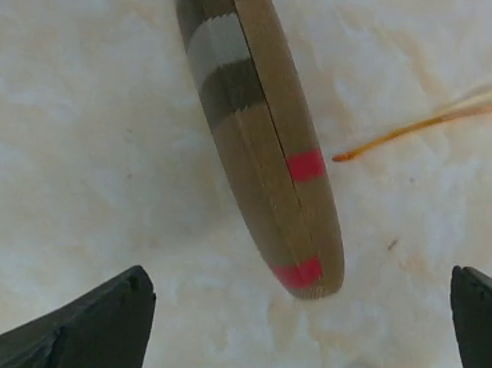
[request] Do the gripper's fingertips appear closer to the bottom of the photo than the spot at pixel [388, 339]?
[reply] No.
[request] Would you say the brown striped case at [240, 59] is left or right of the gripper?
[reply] Left.
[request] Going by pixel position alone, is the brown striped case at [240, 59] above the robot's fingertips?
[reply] Yes.
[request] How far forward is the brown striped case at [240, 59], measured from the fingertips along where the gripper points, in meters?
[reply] 0.074 meters.
